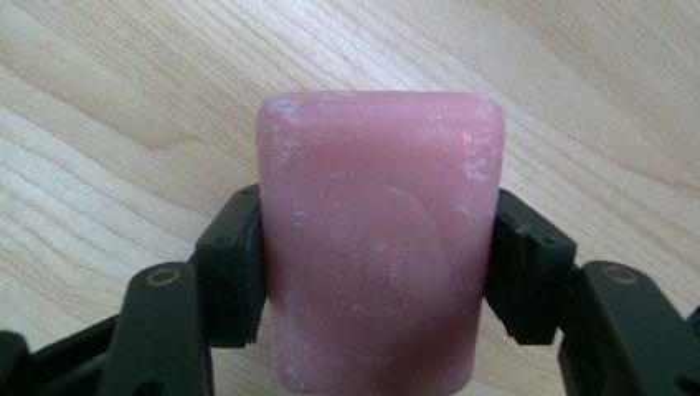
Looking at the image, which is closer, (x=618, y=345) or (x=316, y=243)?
(x=618, y=345)

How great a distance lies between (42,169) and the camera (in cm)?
12.2

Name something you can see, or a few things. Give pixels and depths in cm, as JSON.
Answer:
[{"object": "soap", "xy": [380, 240], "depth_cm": 7.5}]

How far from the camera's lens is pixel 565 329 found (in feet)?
0.235

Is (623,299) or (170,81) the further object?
(170,81)

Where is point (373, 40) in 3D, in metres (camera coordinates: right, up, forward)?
(0.008, 0.052, 0.116)

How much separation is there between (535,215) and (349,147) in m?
0.046

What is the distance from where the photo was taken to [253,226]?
77mm

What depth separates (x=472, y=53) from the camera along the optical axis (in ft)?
0.387

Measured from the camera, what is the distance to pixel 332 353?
8.3 centimetres

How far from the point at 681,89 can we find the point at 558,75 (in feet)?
0.141

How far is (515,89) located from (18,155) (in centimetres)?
17.0

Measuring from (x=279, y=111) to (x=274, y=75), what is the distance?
0.054 m

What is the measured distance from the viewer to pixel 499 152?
0.239ft

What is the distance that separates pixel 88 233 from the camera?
12.6 centimetres

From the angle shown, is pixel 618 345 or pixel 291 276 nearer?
pixel 618 345

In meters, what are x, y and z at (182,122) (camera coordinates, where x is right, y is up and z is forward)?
(-0.056, 0.026, 0.120)

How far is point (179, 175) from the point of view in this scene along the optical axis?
0.404 feet
